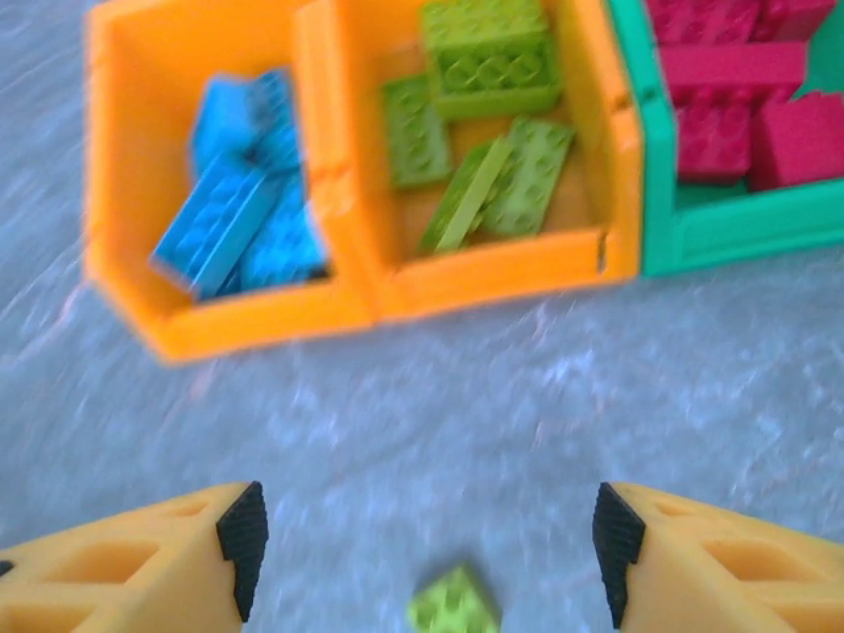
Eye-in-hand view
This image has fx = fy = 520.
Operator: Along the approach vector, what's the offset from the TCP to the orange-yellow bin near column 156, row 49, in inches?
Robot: 9.5
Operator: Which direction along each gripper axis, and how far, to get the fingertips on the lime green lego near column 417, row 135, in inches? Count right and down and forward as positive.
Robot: (-0.2, -1.4, 8.9)
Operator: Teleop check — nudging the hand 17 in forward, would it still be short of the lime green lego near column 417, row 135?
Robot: no
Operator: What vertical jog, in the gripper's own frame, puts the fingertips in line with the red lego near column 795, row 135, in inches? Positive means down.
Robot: -1.8
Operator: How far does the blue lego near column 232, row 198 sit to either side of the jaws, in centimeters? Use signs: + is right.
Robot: -9.8
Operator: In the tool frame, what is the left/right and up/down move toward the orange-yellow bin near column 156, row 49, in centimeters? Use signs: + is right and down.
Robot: (-14.6, -7.9)
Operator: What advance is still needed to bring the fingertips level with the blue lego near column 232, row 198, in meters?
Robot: 0.188
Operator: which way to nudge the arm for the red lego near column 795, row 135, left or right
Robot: right
